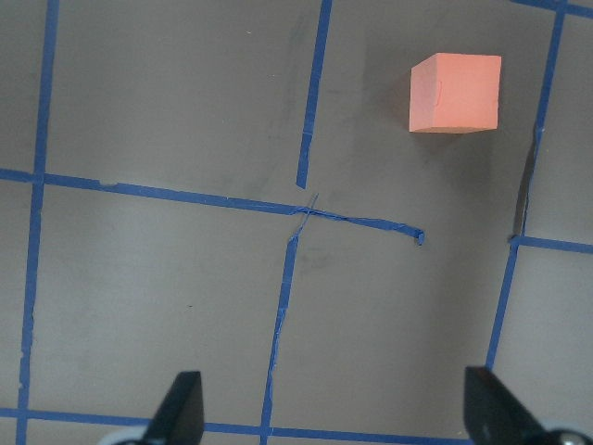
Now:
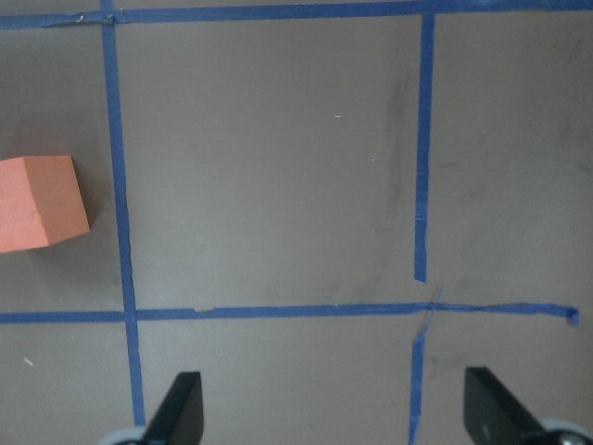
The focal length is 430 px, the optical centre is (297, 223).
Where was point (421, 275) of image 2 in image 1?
[301, 182]
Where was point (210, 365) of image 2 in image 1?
[106, 236]
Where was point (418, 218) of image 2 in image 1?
[305, 132]
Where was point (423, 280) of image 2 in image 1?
[303, 187]
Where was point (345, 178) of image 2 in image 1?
[248, 87]
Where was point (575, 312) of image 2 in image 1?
[421, 234]
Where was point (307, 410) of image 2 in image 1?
[188, 289]
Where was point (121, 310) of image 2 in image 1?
[31, 172]
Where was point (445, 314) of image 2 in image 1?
[317, 219]
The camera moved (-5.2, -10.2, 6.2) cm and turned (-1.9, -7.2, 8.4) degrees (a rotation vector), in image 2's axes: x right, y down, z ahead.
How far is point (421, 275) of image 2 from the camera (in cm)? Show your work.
Match in image 1: (301, 182)
Lens distortion: small
Corrected for the turn = (301, 182) rotated by (1.9, 7.2, -8.4) degrees = (348, 163)
Shift in y = 163 - 275 = -112 px
Pixels from centre = 163 - 223 = -60 px
Depth = (focal length * move down - pixels from centre * move ahead) / shift = (430 * (-10.2) - (-60) * 6.2) / (-112) = (-4386 - (-372)) / (-112) = -4014 / (-112) = 35.8 cm
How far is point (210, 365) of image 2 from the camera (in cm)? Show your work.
Match in image 1: (106, 236)
Lens distortion: small
Corrected for the turn = (106, 236) rotated by (1.9, 7.2, -8.4) degrees = (170, 244)
Shift in y = 244 - 365 = -121 px
Pixels from centre = 244 - 223 = 21 px
Depth = (focal length * move down - pixels from centre * move ahead) / shift = (430 * (-10.2) - 21 * 6.2) / (-121) = (-4386 - 130.2) / (-121) = -4516.2 / (-121) = 37.3 cm
